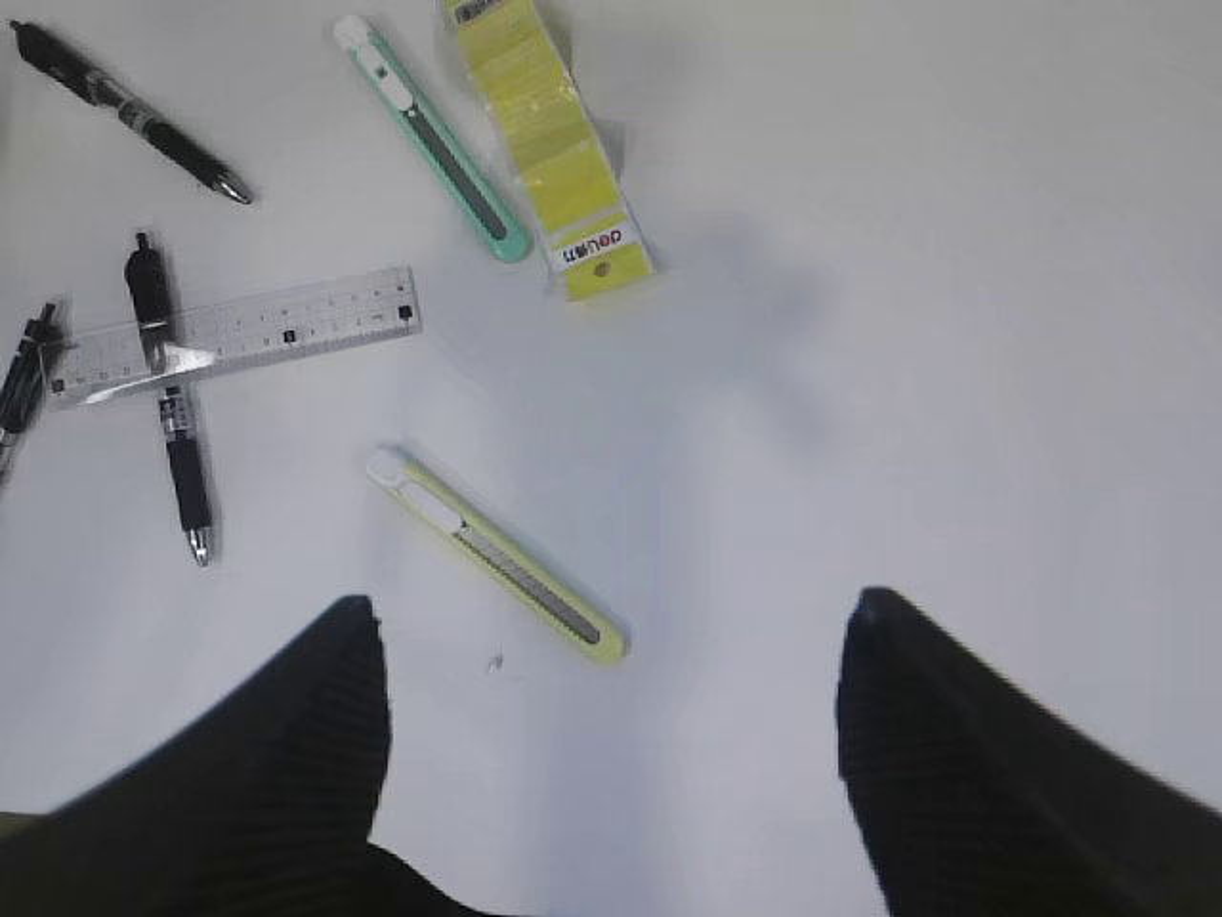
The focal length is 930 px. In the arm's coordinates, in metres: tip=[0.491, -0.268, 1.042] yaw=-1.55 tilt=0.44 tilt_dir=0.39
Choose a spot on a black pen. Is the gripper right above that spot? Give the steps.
Black pen: pixel (44, 52)
Where the gripper would land: (698, 472)
Offset right in the picture ≈ -0.292 m
Offset up in the picture ≈ 0.186 m
Picture right, in the arm's axes = (cos(yaw), sin(yaw)) = (cos(-1.55), sin(-1.55)) = (0.021, -1.000)
Picture up, in the arm's axes = (-sin(yaw), cos(yaw)) = (1.000, 0.021)
Move = offset right × picture right + offset up × picture up = -0.292 × (0.021, -1.000) + 0.186 × (1.000, 0.021) = (0.180, 0.296) m
New position = tip + move = (0.491, -0.268) + (0.180, 0.296) = (0.671, 0.028) m
Length of the move = √(0.180² + 0.296²) = 0.346 m
Lined up (within 0.02 m)? 0.346 ≥ 0.02, so no
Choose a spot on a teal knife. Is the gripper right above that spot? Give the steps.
Teal knife: pixel (503, 230)
Where the gripper would land: (698, 472)
Offset right in the picture ≈ -0.081 m
Offset up in the picture ≈ 0.100 m
Picture right, in the arm's axes = (cos(yaw), sin(yaw)) = (cos(-1.55), sin(-1.55)) = (0.021, -1.000)
Picture up, in the arm's axes = (-sin(yaw), cos(yaw)) = (1.000, 0.021)
Move = offset right × picture right + offset up × picture up = -0.081 × (0.021, -1.000) + 0.100 × (1.000, 0.021) = (0.098, 0.083) m
New position = tip + move = (0.491, -0.268) + (0.098, 0.083) = (0.589, -0.185) m
Length of the move = √(0.098² + 0.083²) = 0.128 m
Lined up (within 0.02 m)? 0.128 ≥ 0.02, so no
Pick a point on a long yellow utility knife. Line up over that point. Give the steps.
Long yellow utility knife: pixel (401, 476)
Where the gripper would land: (698, 472)
Offset right in the picture ≈ -0.119 m
Offset up in the picture ≈ -0.002 m
Picture right, in the arm's axes = (cos(yaw), sin(yaw)) = (cos(-1.55), sin(-1.55)) = (0.021, -1.000)
Picture up, in the arm's axes = (-sin(yaw), cos(yaw)) = (1.000, 0.021)
Move = offset right × picture right + offset up × picture up = -0.119 × (0.021, -1.000) + (-0.002) × (1.000, 0.021) = (-0.004, 0.119) m
New position = tip + move = (0.491, -0.268) + (-0.004, 0.119) = (0.487, -0.149) m
Length of the move = √((-0.004)² + 0.119²) = 0.119 m
Lined up to begin with (within 0.02 m)? 0.119 ≥ 0.02, so no
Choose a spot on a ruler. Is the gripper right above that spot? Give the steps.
Ruler: pixel (270, 329)
Where the gripper would land: (698, 472)
Offset right in the picture ≈ -0.182 m
Offset up in the picture ≈ 0.060 m
Picture right, in the arm's axes = (cos(yaw), sin(yaw)) = (cos(-1.55), sin(-1.55)) = (0.021, -1.000)
Picture up, in the arm's axes = (-sin(yaw), cos(yaw)) = (1.000, 0.021)
Move = offset right × picture right + offset up × picture up = -0.182 × (0.021, -1.000) + 0.060 × (1.000, 0.021) = (0.056, 0.183) m
New position = tip + move = (0.491, -0.268) + (0.056, 0.183) = (0.547, -0.085) m
Length of the move = √(0.056² + 0.183²) = 0.191 m
Lined up (within 0.02 m)? 0.191 ≥ 0.02, so no
